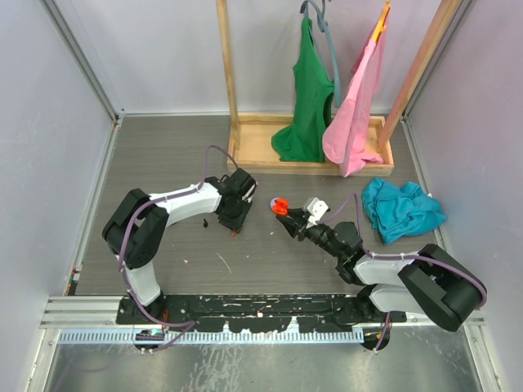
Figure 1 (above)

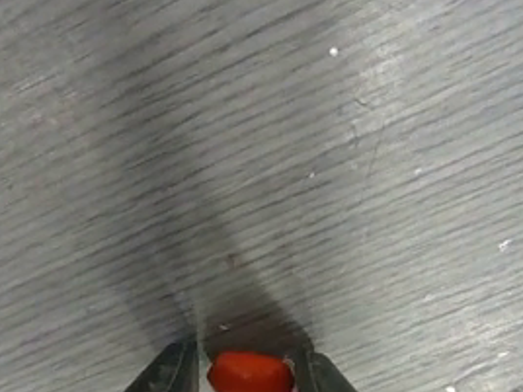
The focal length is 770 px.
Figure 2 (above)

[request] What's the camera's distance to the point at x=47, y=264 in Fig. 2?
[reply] 5.3in from the camera.
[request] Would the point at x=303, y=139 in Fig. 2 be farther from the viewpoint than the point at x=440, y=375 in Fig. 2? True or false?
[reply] false
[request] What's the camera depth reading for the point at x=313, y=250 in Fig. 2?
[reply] It's roughly 5.4in from the lens.
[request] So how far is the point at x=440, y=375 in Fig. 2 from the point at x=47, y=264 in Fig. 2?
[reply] Straight line: 3.2in.
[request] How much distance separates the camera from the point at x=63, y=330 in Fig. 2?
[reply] Close to 5.6in.
